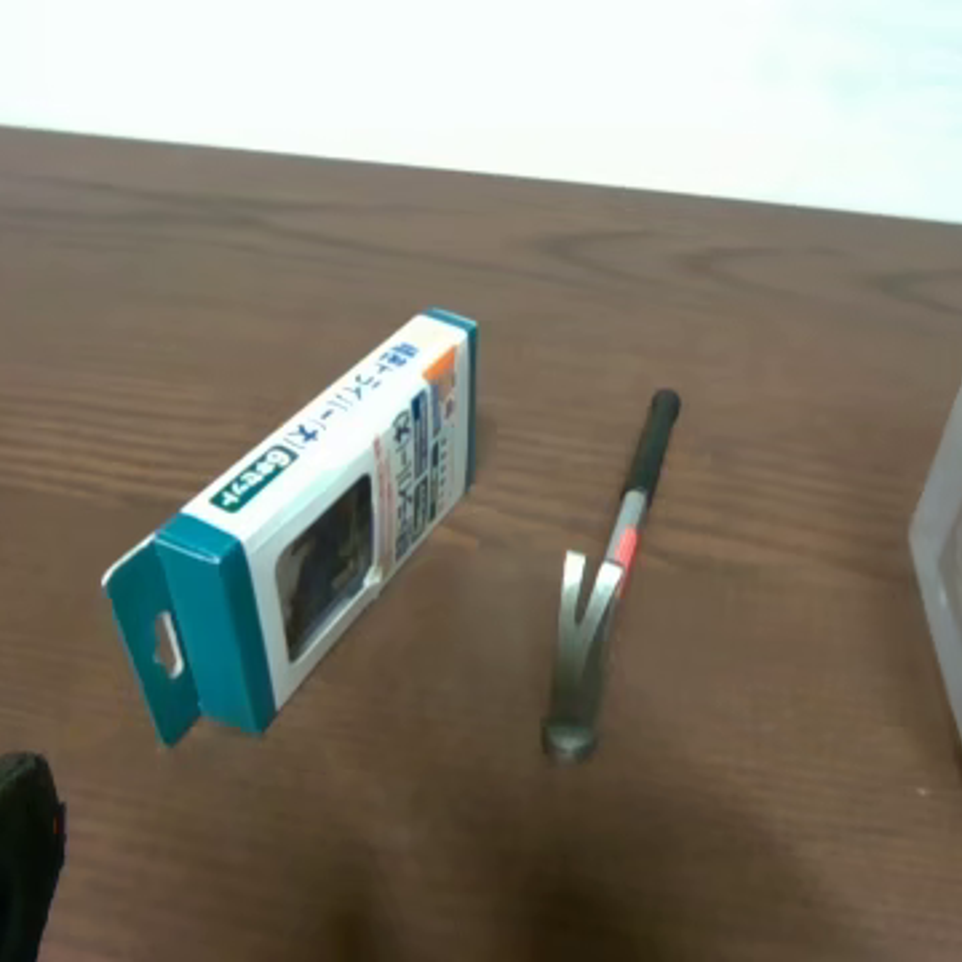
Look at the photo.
Lengthwise, the box at x=239, y=591 comes in at around 14.2 centimetres.
